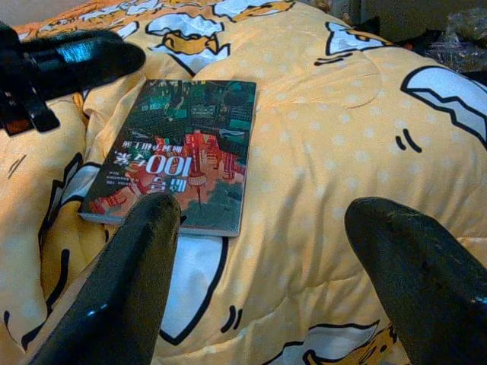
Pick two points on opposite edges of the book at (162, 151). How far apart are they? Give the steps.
Physical size ≈ 14.5 cm
Endpoints: (112, 145), (247, 161)
Size in pixels = √((247 − 112)² + (161 − 145)²) = 136 px
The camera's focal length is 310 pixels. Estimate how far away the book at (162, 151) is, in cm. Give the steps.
Distance from the camera = focal length × physical size / size in pixels = 310 × 14.5 / 136 = 33.1 cm
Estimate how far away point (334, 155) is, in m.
0.289
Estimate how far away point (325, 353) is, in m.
0.341
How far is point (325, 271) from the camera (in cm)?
28.6
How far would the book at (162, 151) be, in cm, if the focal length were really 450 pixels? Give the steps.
Distance from the camera = focal length × physical size / size in pixels = 450 × 14.5 / 136 = 48.0 cm
